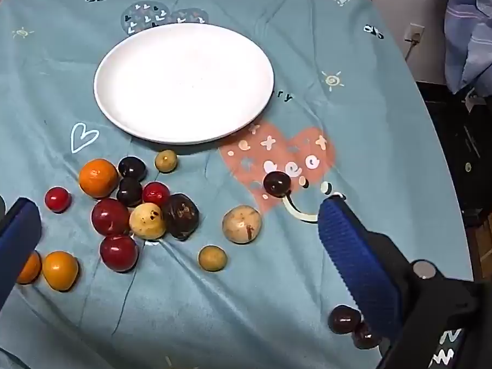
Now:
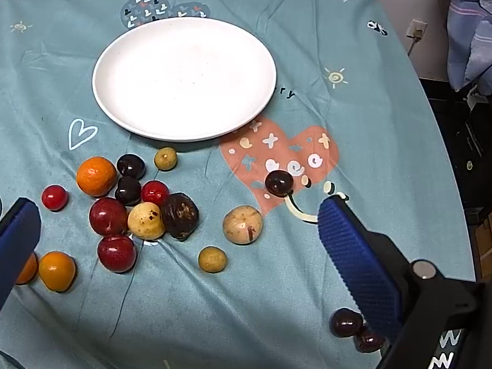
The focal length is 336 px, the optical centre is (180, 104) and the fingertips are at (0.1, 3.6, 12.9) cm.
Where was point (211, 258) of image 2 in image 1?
[211, 257]
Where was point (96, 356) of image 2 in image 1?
[99, 352]
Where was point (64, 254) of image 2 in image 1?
[67, 254]
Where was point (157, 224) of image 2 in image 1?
[157, 224]
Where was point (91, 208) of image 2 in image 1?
[93, 208]
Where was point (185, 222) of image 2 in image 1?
[185, 222]
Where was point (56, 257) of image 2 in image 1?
[60, 256]
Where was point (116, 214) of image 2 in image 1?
[117, 214]
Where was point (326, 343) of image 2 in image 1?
[325, 339]
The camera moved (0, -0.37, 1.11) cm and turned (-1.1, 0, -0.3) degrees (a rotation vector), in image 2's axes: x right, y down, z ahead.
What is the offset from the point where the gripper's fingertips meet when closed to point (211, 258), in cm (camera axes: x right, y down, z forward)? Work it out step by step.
In image 1: (211, 257)
Lens distortion: too large to triangulate
Depth by eye ≈ 29.5 cm
Right of the camera ≈ 3.0 cm
Down from the camera ≈ 14.6 cm
From the fingertips = (right, down, depth) − fingertips = (3.0, 14.6, 29.5) − (0.1, 3.6, 12.9) = (2.9, 11.0, 16.6) cm
Between the fingers? no
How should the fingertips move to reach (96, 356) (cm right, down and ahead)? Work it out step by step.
In image 1: (99, 352)
Lens distortion: too large to triangulate
Depth by eye ≈ 23.6 cm
Right of the camera ≈ -7.7 cm
Down from the camera ≈ 23.0 cm
From the fingertips = (right, down, depth) − fingertips = (-7.7, 23.0, 23.6) − (0.1, 3.6, 12.9) = (-7.8, 19.4, 10.7) cm
Between the fingers? no
